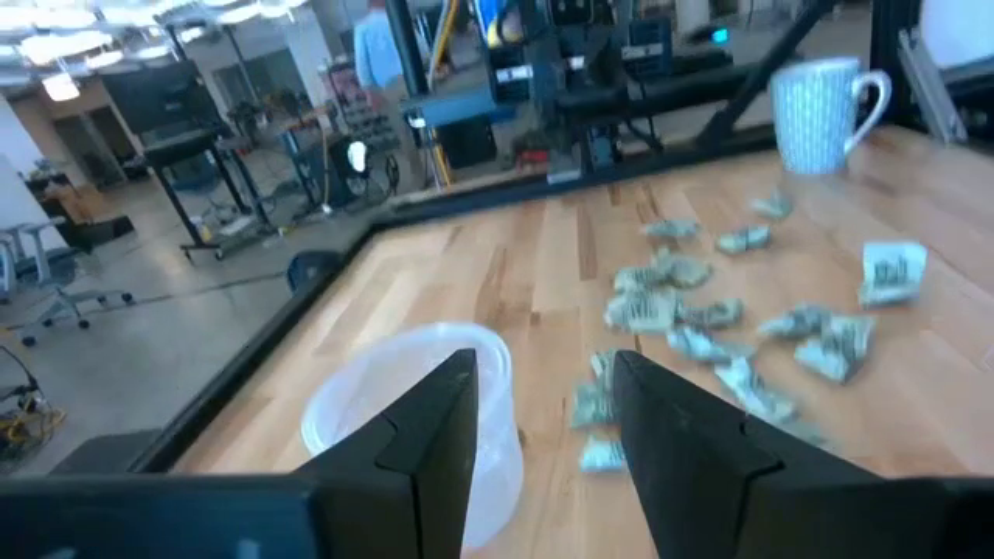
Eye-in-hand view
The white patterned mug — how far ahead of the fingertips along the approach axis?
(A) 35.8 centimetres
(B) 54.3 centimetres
A
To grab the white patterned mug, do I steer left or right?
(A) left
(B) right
B
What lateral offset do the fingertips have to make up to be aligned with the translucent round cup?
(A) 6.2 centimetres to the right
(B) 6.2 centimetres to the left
B
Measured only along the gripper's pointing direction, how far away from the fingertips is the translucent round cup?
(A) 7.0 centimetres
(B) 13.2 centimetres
B
